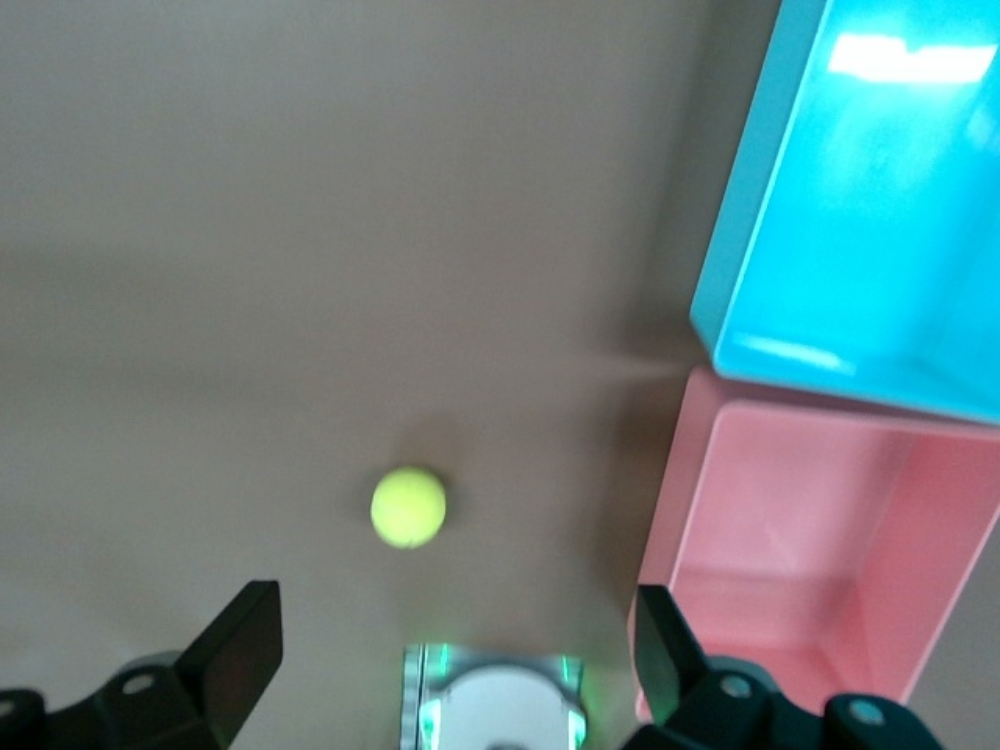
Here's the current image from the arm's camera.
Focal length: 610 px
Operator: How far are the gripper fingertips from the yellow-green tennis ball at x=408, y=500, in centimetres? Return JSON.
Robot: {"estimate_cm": 37.9}
